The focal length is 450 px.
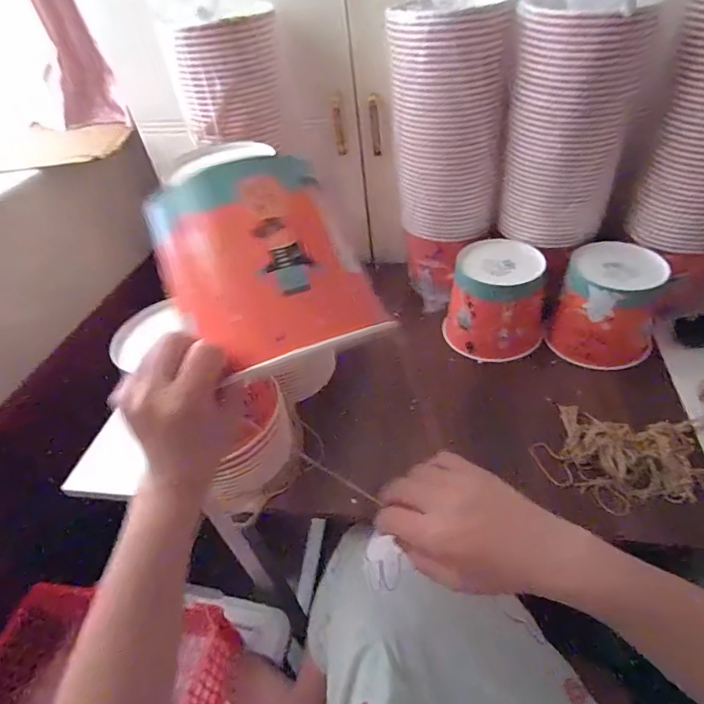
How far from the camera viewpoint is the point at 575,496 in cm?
56.4

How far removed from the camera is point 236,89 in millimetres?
694

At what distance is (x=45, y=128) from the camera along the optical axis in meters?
1.17

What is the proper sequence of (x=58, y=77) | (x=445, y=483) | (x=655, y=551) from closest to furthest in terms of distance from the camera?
(x=445, y=483) → (x=655, y=551) → (x=58, y=77)

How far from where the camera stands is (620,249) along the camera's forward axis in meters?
0.71

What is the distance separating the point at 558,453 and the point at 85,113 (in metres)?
1.27

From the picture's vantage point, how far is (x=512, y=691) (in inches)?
15.71

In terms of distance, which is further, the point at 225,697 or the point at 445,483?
the point at 225,697

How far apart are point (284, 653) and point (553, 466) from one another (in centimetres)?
63.7

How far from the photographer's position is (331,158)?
37.08 inches

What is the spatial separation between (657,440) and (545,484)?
5.96 inches

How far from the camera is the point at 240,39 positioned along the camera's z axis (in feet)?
2.17

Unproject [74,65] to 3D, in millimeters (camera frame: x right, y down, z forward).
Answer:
(-622, -643, 1091)

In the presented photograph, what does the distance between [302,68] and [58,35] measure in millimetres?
621

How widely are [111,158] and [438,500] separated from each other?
3.326ft

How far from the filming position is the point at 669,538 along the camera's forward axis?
0.52 m

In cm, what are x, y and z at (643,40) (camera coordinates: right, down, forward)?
(35.2, -37.4, 54.4)

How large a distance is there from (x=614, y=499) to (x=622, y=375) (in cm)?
23.4

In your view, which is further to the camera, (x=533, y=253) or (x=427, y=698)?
(x=533, y=253)

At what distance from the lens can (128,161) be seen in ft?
3.39

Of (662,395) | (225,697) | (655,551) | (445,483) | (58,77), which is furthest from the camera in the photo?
(58,77)

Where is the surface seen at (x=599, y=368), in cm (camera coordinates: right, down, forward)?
(39.8, 2.6, 70.8)

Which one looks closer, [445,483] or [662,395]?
[445,483]
